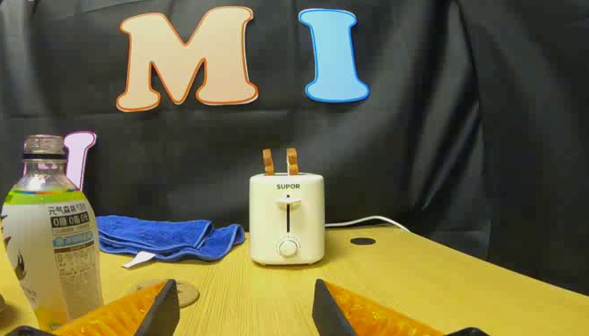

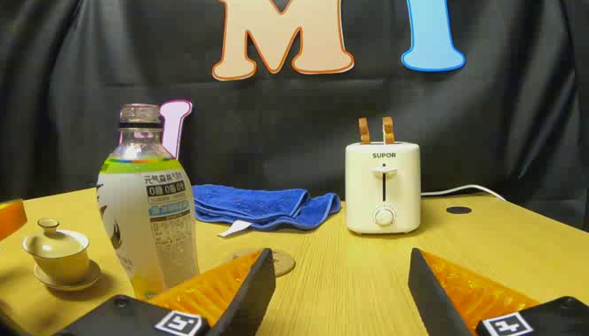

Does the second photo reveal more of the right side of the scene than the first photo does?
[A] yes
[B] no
[B]

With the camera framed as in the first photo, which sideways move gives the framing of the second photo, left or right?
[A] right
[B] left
[B]

